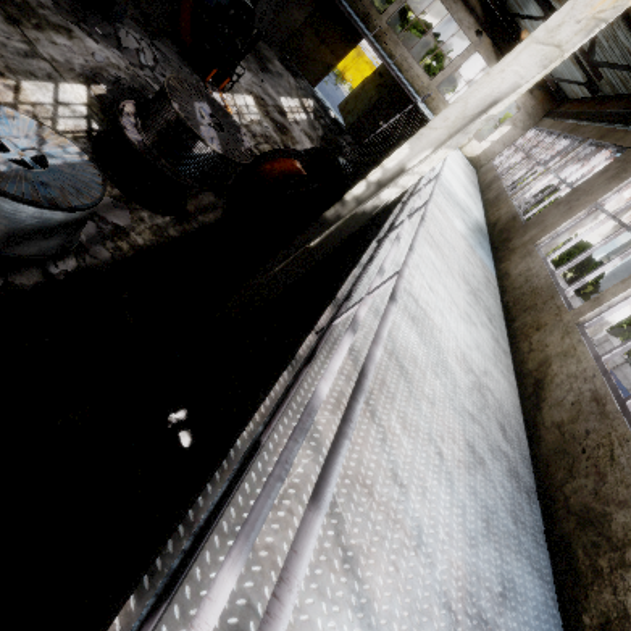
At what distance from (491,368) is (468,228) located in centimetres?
621

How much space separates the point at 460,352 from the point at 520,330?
2.60 meters

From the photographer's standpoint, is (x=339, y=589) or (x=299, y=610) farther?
(x=339, y=589)

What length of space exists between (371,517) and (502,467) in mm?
2130

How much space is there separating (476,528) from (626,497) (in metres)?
1.38

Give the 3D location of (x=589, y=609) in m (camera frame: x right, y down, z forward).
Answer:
(1.76, 1.87, 3.24)

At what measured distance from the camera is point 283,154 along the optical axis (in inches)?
465

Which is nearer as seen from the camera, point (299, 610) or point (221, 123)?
point (299, 610)

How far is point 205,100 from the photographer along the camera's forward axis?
404 inches

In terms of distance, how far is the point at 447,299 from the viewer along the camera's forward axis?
601 centimetres

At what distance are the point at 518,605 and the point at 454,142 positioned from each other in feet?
16.8

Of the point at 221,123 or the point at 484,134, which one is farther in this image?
the point at 484,134

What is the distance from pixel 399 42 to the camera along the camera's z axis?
84.6 ft

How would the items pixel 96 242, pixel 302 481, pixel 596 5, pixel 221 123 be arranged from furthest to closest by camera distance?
pixel 221 123
pixel 96 242
pixel 596 5
pixel 302 481

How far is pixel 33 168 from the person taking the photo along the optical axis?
21.9 ft

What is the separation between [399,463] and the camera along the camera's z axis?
293cm

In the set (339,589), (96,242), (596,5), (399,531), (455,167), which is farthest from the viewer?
(455,167)

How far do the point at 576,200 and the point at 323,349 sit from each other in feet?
30.6

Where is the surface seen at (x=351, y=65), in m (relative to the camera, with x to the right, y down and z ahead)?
(2.87, -19.56, 39.71)

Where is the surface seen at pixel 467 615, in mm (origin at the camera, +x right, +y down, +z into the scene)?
(762, 1490, 2564)

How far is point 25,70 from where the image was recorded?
9563 mm

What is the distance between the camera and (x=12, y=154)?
6.59m

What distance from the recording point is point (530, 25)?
2153 cm
